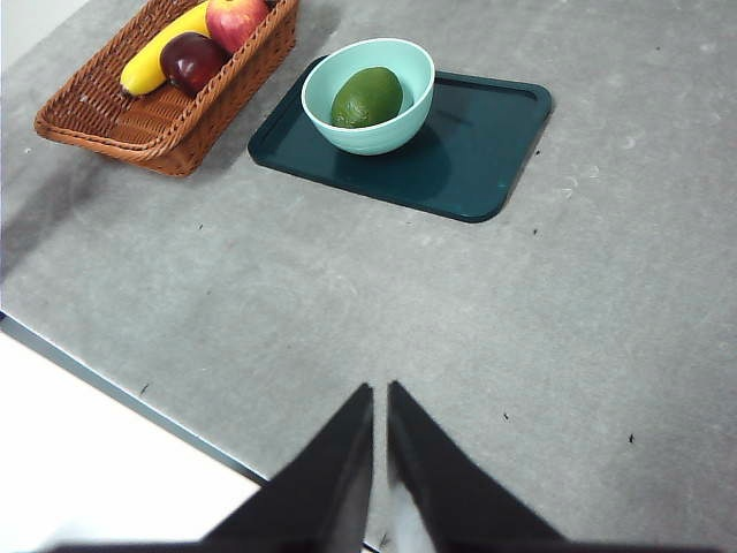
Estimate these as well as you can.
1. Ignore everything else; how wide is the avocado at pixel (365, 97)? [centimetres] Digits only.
5.9
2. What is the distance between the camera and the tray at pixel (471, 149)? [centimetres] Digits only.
46.6
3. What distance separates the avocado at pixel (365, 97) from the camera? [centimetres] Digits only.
44.5
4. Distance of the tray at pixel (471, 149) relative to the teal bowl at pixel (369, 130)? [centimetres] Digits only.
10.1
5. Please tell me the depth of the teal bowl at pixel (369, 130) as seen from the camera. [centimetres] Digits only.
42.3
